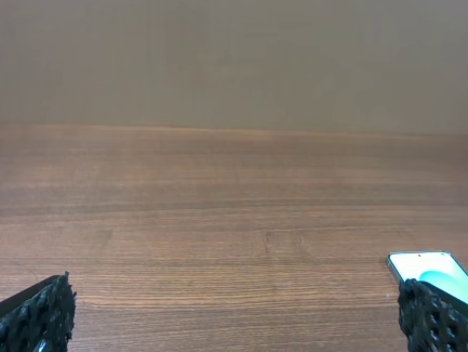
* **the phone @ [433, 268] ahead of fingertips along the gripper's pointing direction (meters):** 0.196
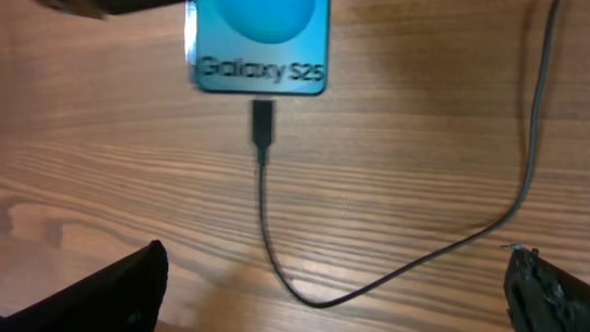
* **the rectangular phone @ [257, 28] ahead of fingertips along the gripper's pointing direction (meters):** 0.101
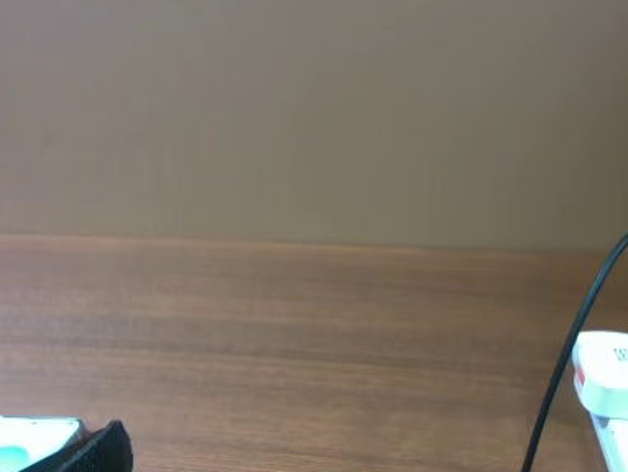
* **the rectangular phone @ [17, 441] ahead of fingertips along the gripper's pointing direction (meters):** 0.187
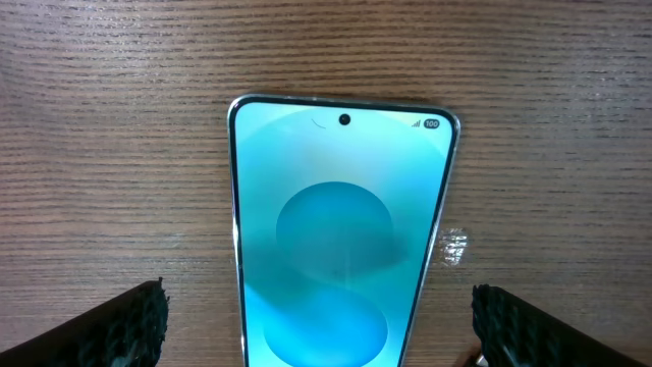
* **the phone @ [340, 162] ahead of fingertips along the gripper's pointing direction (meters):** 0.029
